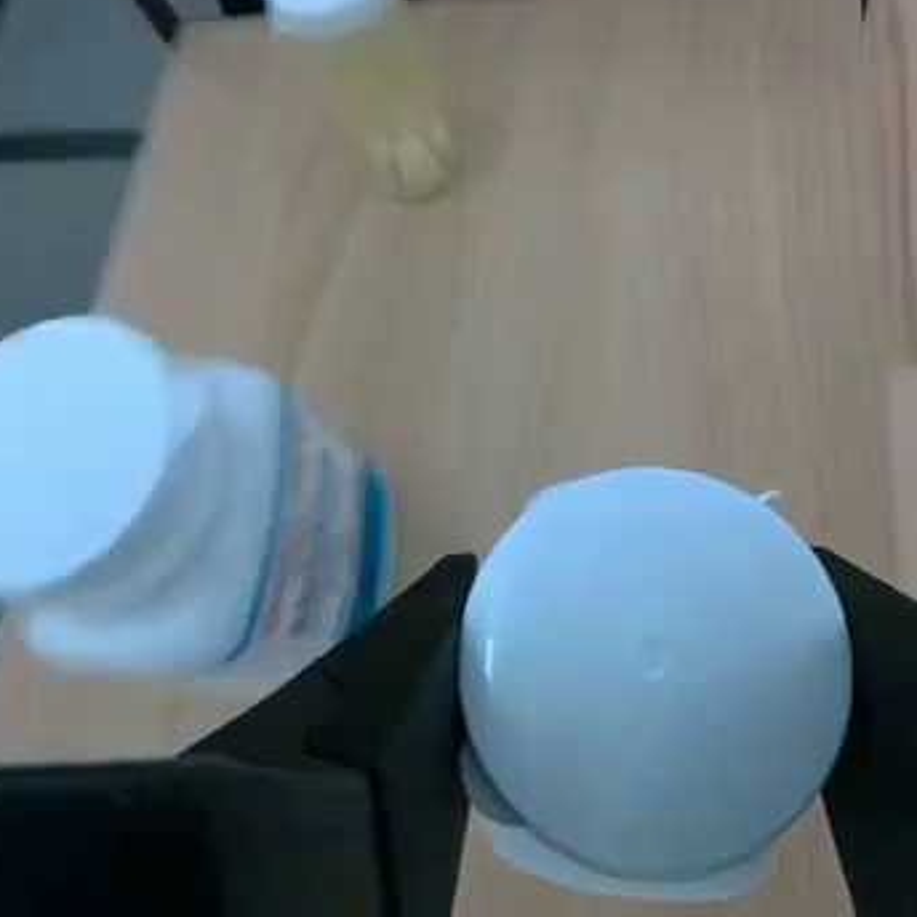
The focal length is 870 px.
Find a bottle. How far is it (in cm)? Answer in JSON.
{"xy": [142, 505], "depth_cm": 10.7}
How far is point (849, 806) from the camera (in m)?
0.08
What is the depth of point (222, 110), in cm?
24.4
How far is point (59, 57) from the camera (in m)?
1.61
